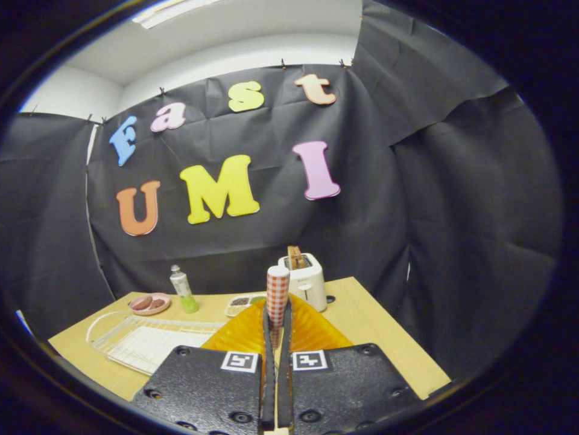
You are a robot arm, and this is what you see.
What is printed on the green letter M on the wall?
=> Nothing; the M is plain and yellow.
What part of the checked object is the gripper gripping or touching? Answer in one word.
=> Handle
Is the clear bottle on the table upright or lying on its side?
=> Standing upright
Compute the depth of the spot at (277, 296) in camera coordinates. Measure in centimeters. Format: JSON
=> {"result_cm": 10.2}
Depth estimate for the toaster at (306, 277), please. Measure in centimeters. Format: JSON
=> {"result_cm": 50.5}
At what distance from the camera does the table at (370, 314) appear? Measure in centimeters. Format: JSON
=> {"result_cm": 44.0}
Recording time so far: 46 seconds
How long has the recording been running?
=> It has been running for 46 seconds.
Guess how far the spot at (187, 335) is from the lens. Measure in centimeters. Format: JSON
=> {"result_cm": 39.6}
